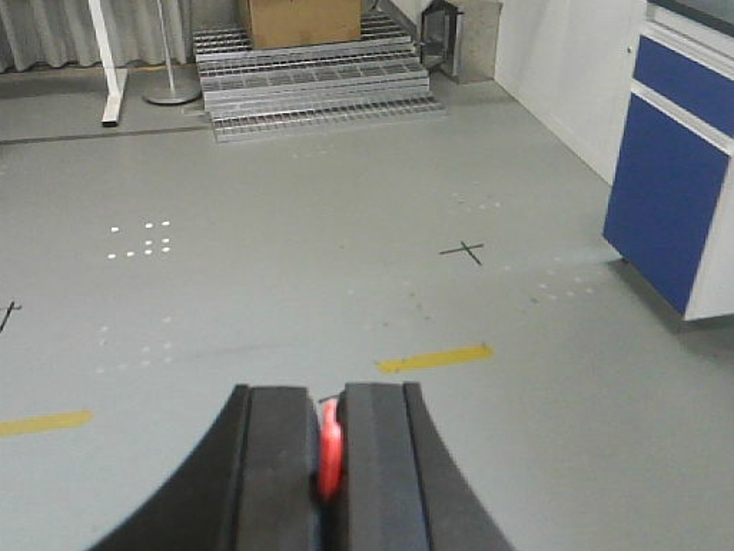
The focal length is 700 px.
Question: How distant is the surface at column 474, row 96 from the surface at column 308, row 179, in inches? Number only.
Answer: 40.1

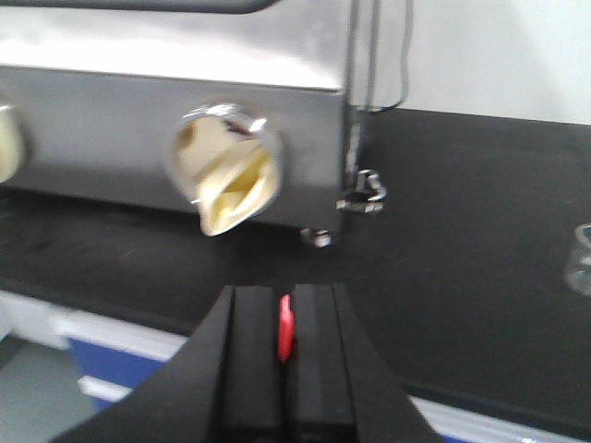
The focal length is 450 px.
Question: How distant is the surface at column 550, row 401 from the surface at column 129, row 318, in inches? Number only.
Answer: 17.3

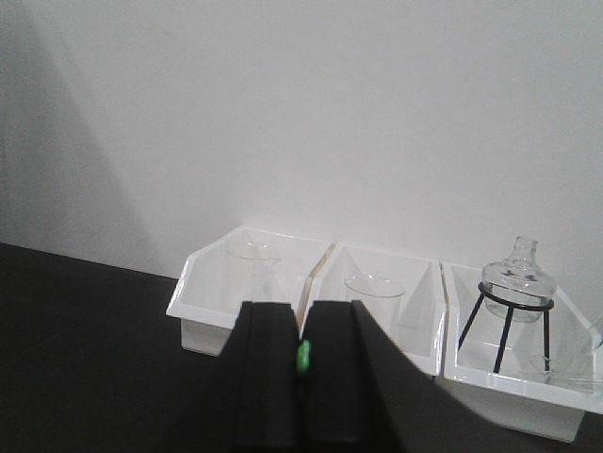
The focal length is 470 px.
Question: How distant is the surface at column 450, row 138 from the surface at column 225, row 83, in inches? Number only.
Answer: 13.7

